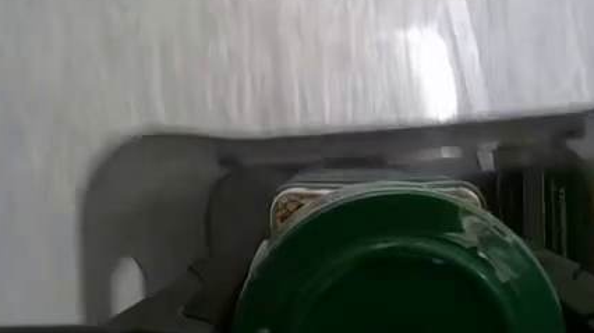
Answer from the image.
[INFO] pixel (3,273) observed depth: 0.229 m
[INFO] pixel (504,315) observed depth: 0.058 m
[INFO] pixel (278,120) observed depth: 0.215 m
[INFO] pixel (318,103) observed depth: 0.213 m
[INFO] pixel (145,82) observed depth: 0.226 m
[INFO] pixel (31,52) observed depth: 0.235 m
